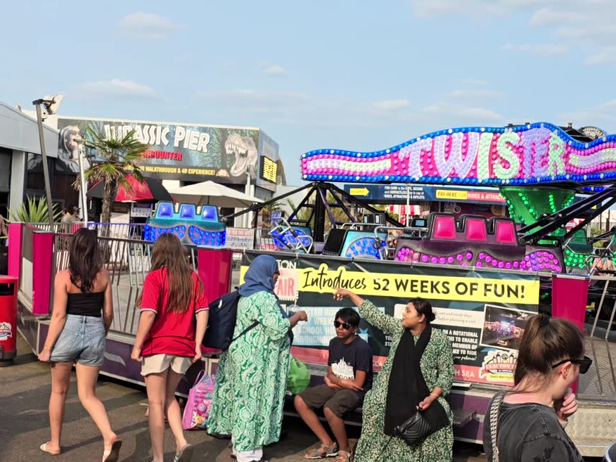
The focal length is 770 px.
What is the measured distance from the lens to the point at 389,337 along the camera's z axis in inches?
256

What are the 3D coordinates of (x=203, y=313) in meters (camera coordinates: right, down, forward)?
(-0.77, 0.61, 5.74)

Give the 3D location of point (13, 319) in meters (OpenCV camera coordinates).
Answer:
(-3.39, 1.02, 9.11)

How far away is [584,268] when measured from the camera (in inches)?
588

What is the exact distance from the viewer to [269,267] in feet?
19.3

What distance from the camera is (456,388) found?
6188 millimetres

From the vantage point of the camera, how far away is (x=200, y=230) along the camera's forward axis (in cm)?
1900

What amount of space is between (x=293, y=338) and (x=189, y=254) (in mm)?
1460

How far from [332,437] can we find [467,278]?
5.92 ft

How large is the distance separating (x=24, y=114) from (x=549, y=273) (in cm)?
2379

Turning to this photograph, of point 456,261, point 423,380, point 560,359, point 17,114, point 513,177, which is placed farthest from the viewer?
point 17,114

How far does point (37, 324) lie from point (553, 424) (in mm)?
7731

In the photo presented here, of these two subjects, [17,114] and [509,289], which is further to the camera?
[17,114]

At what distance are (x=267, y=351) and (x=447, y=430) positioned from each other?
4.83ft

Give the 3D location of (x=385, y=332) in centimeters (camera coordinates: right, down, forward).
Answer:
(61, 80, 600)

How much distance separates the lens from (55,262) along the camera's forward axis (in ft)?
30.1

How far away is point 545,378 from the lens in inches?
97.3

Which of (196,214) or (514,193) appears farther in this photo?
(196,214)

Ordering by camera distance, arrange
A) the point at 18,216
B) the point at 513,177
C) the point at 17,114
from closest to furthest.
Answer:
1. the point at 513,177
2. the point at 18,216
3. the point at 17,114

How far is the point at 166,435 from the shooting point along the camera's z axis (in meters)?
6.55

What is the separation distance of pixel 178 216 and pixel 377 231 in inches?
205

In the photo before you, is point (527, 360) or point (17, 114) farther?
point (17, 114)

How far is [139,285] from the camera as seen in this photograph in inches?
332
